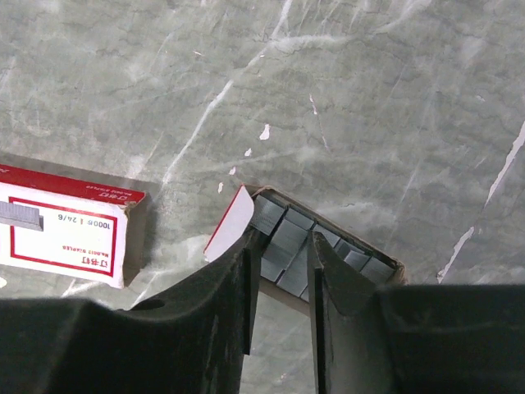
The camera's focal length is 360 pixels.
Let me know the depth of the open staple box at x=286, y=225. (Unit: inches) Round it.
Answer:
6 inches
